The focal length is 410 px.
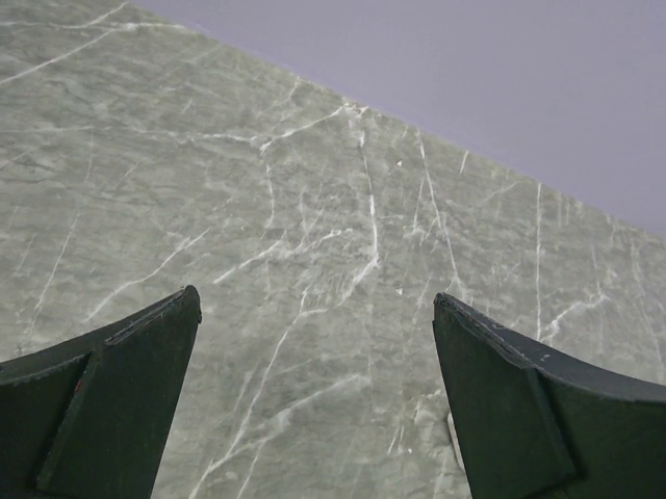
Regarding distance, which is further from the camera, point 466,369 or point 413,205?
point 413,205

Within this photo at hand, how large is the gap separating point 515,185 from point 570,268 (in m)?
0.153

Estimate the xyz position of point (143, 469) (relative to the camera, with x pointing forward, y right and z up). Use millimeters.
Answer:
(108, -50, -58)

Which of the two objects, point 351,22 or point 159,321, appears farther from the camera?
point 351,22

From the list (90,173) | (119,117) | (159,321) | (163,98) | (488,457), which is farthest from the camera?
(163,98)

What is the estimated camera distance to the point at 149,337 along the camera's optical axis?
11.0 centimetres

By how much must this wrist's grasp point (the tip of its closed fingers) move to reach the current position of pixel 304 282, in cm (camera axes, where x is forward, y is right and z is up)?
(25.4, -2.1, -1.2)

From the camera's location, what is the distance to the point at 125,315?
12.65 inches

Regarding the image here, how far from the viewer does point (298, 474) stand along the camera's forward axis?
315mm

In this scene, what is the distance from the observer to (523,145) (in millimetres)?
632

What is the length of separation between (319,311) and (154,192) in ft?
0.635

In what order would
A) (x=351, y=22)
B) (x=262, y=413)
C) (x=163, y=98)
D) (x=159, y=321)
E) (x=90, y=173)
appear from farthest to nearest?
(x=351, y=22)
(x=163, y=98)
(x=90, y=173)
(x=262, y=413)
(x=159, y=321)

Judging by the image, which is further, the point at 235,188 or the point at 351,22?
the point at 351,22

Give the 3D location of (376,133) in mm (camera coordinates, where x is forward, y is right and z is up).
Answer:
(566, 62, 165)

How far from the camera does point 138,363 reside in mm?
104

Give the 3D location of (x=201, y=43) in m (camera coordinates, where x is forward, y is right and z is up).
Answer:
(0.514, -0.166, 0.266)

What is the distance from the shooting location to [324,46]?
532mm

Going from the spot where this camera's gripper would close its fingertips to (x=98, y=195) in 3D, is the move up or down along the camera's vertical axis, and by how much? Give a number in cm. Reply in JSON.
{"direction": "up", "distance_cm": 6.8}

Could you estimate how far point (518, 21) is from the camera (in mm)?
483

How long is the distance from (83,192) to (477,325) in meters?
0.364

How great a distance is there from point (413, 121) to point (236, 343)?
43.3 cm

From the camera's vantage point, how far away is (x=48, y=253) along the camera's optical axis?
1.050 feet

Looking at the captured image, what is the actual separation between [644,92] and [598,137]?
82 mm

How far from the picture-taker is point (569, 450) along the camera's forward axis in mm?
64

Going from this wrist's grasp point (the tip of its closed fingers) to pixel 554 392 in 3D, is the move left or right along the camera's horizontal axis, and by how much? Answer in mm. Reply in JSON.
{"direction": "right", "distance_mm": 44}

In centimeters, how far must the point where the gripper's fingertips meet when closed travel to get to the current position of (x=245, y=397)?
21.4

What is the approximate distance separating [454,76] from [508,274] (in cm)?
27.7
